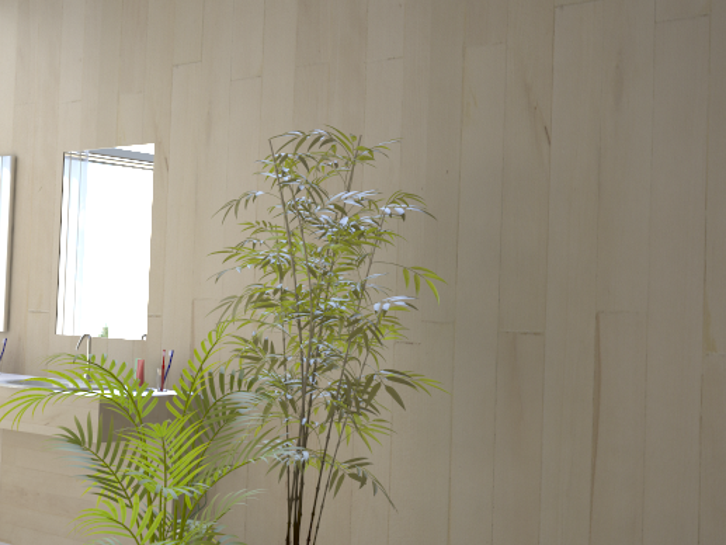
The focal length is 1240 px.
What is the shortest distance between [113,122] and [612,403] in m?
2.77

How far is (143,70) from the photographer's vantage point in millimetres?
5506

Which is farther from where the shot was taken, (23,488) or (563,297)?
(23,488)

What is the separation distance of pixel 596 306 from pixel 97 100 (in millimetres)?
2751

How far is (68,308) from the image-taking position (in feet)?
19.0

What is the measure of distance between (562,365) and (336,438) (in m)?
1.02

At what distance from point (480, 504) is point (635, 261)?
3.27 ft

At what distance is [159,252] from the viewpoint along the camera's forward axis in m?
5.38

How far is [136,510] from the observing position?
338cm

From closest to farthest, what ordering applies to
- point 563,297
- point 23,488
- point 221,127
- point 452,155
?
1. point 563,297
2. point 452,155
3. point 221,127
4. point 23,488

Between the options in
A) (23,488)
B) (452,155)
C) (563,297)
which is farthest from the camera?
(23,488)

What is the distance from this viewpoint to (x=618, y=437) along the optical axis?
3.95 metres

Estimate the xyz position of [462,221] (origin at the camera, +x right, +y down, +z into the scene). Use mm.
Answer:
(349, -180, 4369)

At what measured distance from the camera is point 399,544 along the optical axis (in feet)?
14.7

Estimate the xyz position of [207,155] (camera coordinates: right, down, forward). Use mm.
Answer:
(-657, -495, 5217)

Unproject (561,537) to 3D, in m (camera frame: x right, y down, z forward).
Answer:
(0.64, 0.86, 4.06)

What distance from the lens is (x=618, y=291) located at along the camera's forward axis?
3.97m

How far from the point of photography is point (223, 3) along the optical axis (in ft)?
17.1

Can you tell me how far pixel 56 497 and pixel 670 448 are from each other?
9.55 ft

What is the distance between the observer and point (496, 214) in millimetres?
4280

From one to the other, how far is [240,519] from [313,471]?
45 cm

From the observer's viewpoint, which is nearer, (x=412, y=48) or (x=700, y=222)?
(x=700, y=222)

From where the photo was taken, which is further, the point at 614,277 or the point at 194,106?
the point at 194,106
